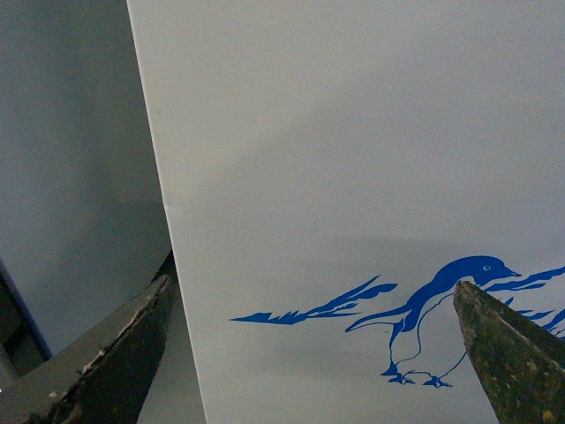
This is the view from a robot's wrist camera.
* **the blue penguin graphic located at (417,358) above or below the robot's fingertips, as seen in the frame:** below
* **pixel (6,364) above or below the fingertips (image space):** below
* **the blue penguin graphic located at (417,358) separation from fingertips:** 19.4 cm
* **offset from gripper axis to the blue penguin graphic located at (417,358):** 8.9 cm to the right / 14.6 cm down
